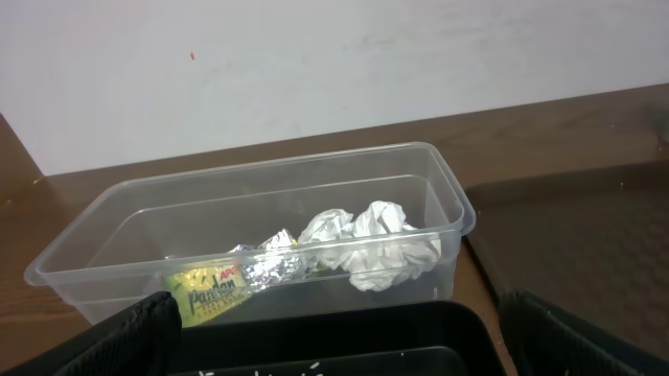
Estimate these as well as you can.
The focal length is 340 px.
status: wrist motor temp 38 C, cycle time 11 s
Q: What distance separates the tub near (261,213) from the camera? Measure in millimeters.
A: 352mm
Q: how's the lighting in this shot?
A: Fairly dim indoor light
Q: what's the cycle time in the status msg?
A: The cycle time is 11 s.
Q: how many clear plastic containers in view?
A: Just one
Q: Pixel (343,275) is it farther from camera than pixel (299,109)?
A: No
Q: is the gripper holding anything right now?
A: No, nothing is gripped between the dark fingers at the bottom of the view.
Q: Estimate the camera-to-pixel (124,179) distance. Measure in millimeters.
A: 580mm
